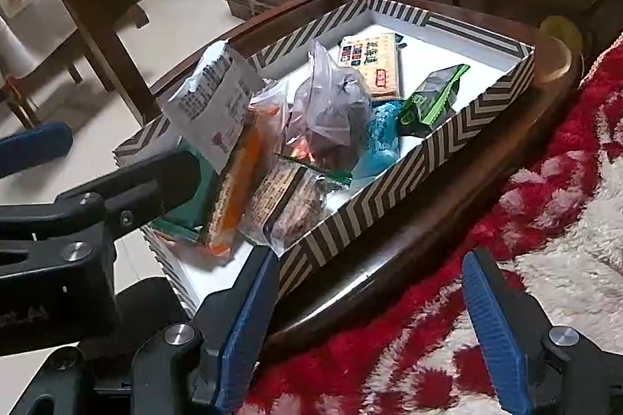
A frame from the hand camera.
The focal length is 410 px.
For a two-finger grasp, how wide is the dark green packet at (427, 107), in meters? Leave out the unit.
0.030
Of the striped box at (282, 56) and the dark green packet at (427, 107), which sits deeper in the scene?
striped box
